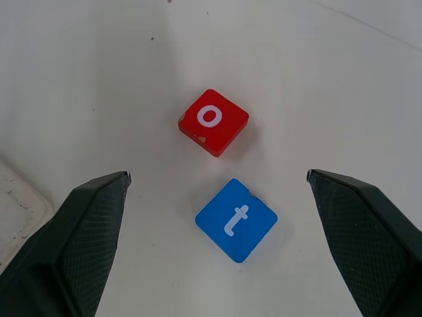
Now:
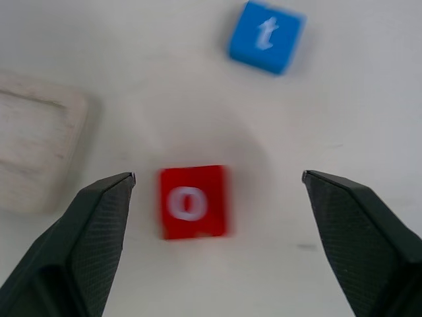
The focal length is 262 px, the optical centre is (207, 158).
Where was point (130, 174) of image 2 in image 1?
on the gripper
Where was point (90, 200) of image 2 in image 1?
on the gripper
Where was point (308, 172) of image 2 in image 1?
on the gripper
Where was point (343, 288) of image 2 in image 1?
on the gripper
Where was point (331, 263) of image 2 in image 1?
on the gripper
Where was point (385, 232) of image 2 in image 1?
on the gripper
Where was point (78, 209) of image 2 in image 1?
on the gripper
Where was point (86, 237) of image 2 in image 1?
on the gripper
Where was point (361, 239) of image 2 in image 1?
on the gripper
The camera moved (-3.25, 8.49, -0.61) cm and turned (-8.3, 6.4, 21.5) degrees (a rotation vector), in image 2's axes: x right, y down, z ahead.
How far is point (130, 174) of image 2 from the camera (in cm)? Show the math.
In image 1: it moves with the camera, so can't triangulate
Estimated depth ≈ 9.8 cm
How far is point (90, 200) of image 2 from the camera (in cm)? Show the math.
In image 1: it moves with the camera, so can't triangulate
Estimated depth ≈ 7.1 cm
